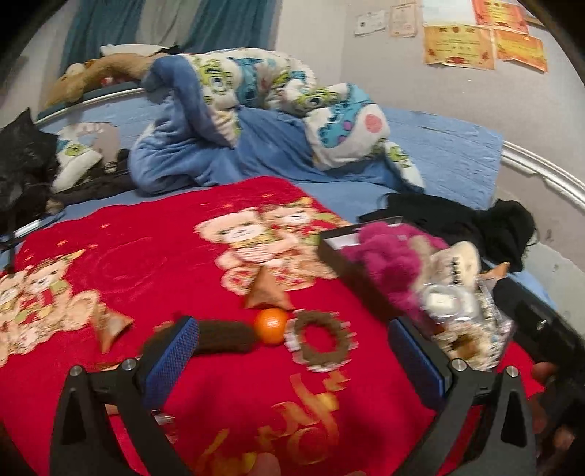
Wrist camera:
If a hook dragged the black garment at pixel (452, 222) horizontally until it reached the nearer side edge of the picture, would it move left or right?
right

Taking x to grow rightward, would the offset dx = x_object - x_centre for the black garment at pixel (452, 222) be positive or negative?
positive

